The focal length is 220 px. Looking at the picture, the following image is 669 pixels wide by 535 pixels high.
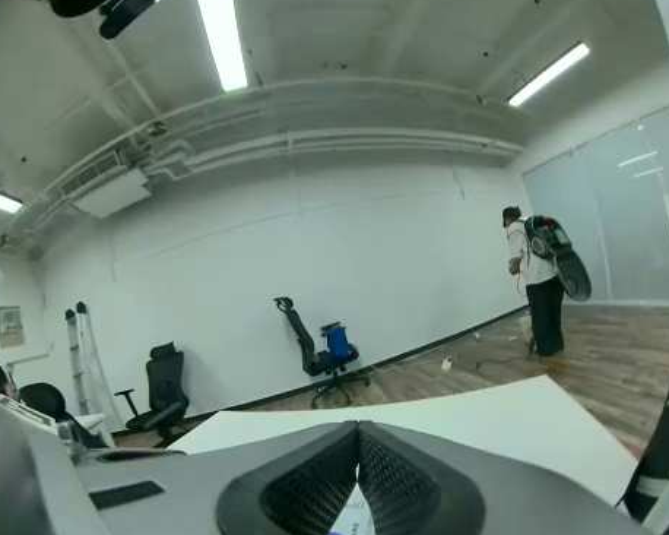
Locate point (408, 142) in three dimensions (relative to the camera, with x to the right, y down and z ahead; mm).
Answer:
(876, -1604, 2587)

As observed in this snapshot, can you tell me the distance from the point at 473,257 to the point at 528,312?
1.35 metres

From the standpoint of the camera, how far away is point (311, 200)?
8.867 ft

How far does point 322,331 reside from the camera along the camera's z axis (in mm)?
2412

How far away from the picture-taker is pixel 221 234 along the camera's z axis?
2.48 meters

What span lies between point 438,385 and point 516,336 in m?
1.36

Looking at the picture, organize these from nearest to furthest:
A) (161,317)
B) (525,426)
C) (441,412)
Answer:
(525,426) → (441,412) → (161,317)

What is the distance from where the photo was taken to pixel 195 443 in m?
0.41

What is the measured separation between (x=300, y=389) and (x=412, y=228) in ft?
8.03

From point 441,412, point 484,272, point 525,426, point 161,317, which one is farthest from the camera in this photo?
point 484,272

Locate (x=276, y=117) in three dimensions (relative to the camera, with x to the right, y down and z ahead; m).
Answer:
(-0.731, -1.861, 2.563)

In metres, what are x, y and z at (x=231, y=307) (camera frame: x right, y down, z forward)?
(-1.148, 0.412, 2.336)

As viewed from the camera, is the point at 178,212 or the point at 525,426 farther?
the point at 178,212

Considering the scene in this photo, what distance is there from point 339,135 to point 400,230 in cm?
133.9

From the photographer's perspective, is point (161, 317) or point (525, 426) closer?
point (525, 426)

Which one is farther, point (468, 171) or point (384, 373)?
point (468, 171)

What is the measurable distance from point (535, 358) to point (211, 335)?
11.002 feet

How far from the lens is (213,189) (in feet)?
8.45

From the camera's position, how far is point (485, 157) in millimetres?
3319

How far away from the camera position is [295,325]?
6.697ft

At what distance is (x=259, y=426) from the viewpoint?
1.487 ft

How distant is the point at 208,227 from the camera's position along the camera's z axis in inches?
97.52

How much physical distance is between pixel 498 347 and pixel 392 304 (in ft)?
4.46
